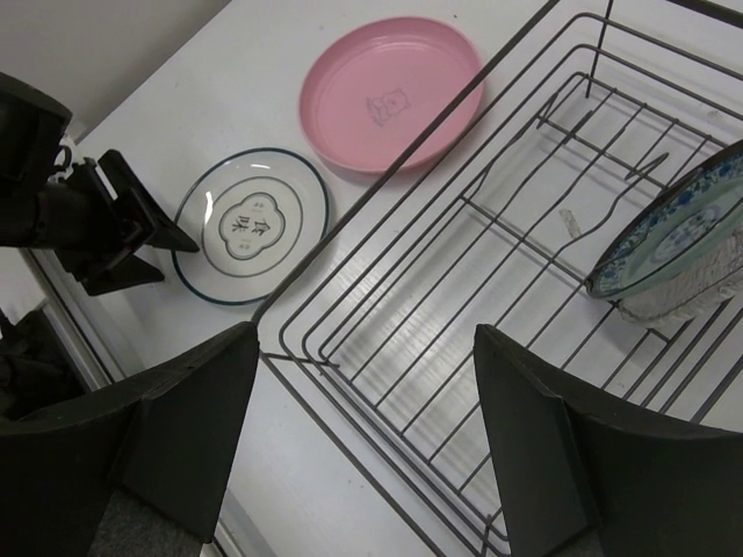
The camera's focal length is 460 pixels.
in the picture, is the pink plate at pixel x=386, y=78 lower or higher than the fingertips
higher
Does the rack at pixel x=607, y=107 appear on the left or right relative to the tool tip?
right
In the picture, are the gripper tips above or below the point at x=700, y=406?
above
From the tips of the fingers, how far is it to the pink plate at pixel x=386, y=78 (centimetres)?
42.8
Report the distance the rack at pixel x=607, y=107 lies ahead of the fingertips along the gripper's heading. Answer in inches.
12.9
